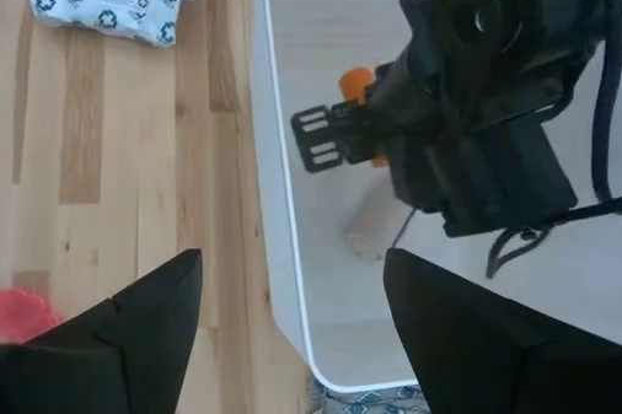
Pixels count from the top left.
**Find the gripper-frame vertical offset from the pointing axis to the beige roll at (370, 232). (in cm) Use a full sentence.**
The up/down offset of the beige roll at (370, 232) from the tool axis, in gripper coordinates, is 14.5 cm down.

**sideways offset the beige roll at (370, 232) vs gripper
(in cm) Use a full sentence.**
Seen from the wrist camera, the beige roll at (370, 232) is offset from the fingertips by 12.1 cm right.

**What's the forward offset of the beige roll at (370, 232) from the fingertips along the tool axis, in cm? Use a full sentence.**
The along-axis distance from the fingertips to the beige roll at (370, 232) works out to 31.8 cm.

